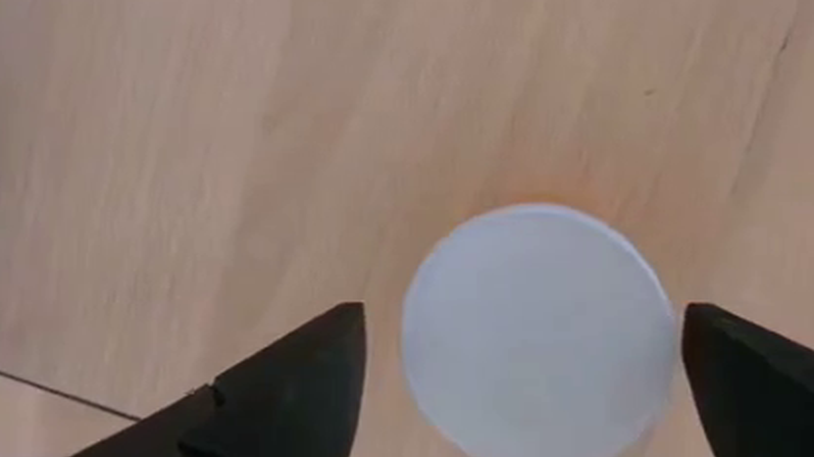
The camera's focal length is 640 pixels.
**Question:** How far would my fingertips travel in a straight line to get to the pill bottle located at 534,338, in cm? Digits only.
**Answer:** 0.8

